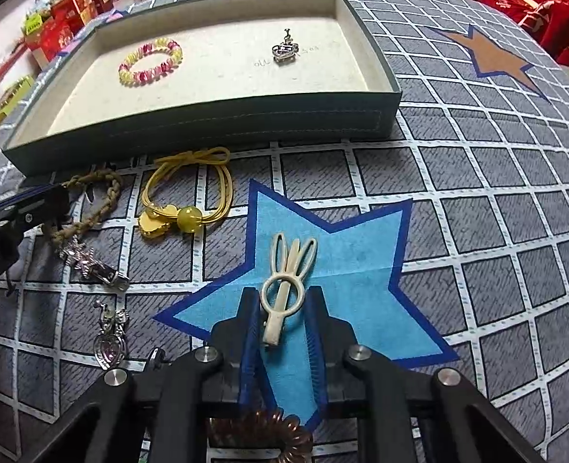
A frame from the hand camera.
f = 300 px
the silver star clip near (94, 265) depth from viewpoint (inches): 5.4
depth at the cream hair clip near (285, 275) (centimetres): 13.1
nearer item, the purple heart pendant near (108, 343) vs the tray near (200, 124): purple heart pendant
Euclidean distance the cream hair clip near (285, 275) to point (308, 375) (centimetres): 4.5
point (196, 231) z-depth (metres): 0.150
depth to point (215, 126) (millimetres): 159
